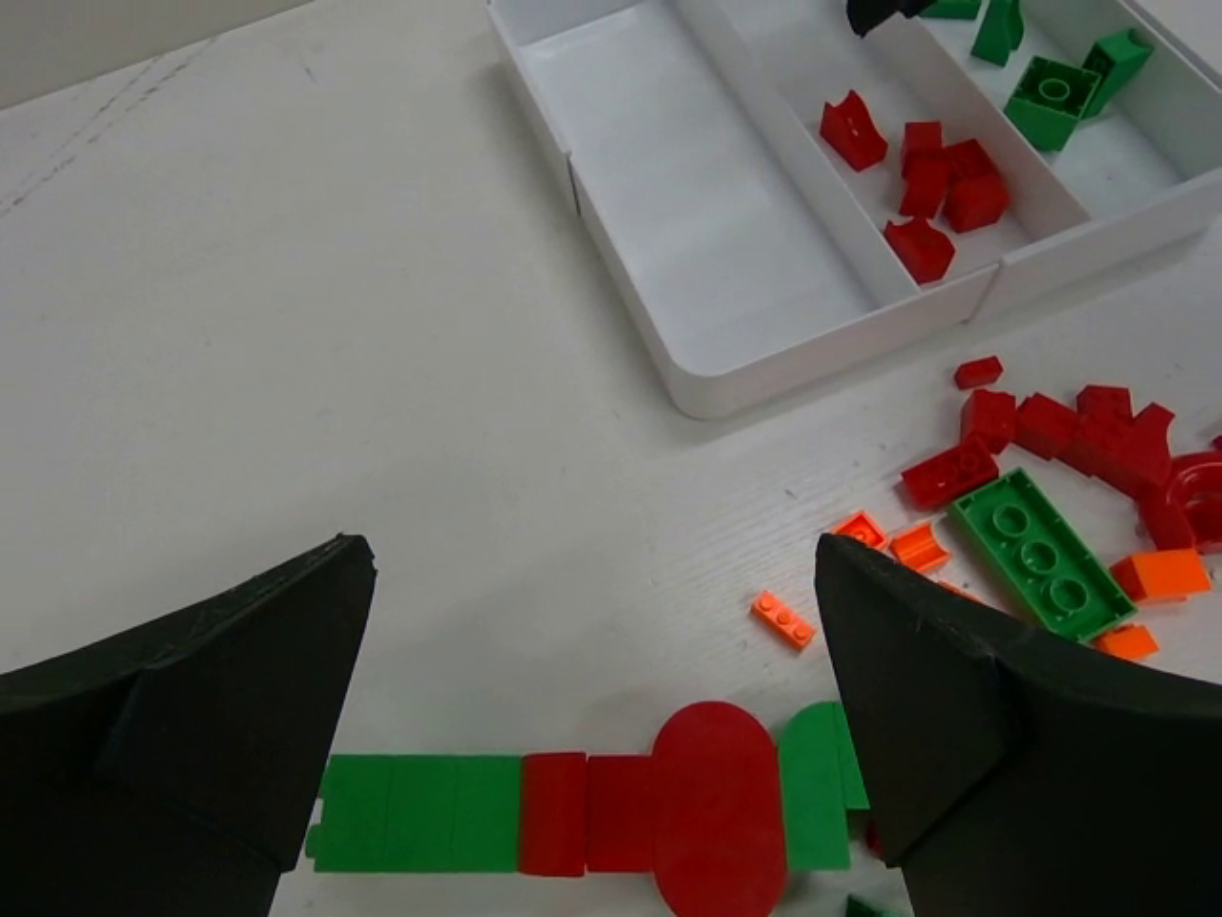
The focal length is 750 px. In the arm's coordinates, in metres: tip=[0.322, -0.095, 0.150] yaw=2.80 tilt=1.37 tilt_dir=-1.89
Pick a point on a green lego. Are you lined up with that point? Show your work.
Green lego: at (1020, 533)
Spot straight below the gripper: (639, 690)
Gap right in the picture: about 0.143 m
Gap up in the picture: about 0.050 m
Picture right, in the arm's axes = (cos(yaw), sin(yaw)) = (cos(2.80), sin(2.80)) = (-0.942, 0.335)
Picture up, in the arm's axes = (-sin(yaw), cos(yaw)) = (-0.335, -0.942)
Move = gap right * picture right + gap up * picture up = 0.143 * (-0.942, 0.335) + 0.050 * (-0.335, -0.942) = (-0.151, 0.001) m
New position = tip + move = (0.322, -0.095) + (-0.151, 0.001) = (0.171, -0.094) m
Length of the move = sqrt((-0.151)^2 + 0.001^2) = 0.151 m
Lined up (within 0.02 m)? 0.151 >= 0.02, so no
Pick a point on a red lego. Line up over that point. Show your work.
Red lego: at (850, 132)
Spot straight below the gripper: (639, 690)
Gap right in the picture: about 0.108 m
Gap up in the picture: about 0.251 m
Picture right, in the arm's axes = (cos(yaw), sin(yaw)) = (cos(2.80), sin(2.80)) = (-0.942, 0.335)
Picture up, in the arm's axes = (-sin(yaw), cos(yaw)) = (-0.335, -0.942)
Move = gap right * picture right + gap up * picture up = 0.108 * (-0.942, 0.335) + 0.251 * (-0.335, -0.942) = (-0.186, -0.200) m
New position = tip + move = (0.322, -0.095) + (-0.186, -0.200) = (0.136, -0.295) m
Length of the move = sqrt((-0.186)^2 + (-0.200)^2) = 0.273 m
Lined up before moving (within 0.02 m)? 0.273 >= 0.02, so no
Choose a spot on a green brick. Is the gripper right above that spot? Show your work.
Green brick: at (816, 822)
Spot straight below the gripper: (639, 690)
Gap right in the picture: about 0.054 m
Gap up in the picture: about -0.047 m
Picture right, in the arm's axes = (cos(yaw), sin(yaw)) = (cos(2.80), sin(2.80)) = (-0.942, 0.335)
Picture up, in the arm's axes = (-sin(yaw), cos(yaw)) = (-0.335, -0.942)
Move = gap right * picture right + gap up * picture up = 0.054 * (-0.942, 0.335) + (-0.047) * (-0.335, -0.942) = (-0.035, 0.062) m
New position = tip + move = (0.322, -0.095) + (-0.035, 0.062) = (0.287, -0.033) m
Length of the move = sqrt((-0.035)^2 + 0.062^2) = 0.071 m
Lined up (within 0.02 m)? 0.071 >= 0.02, so no
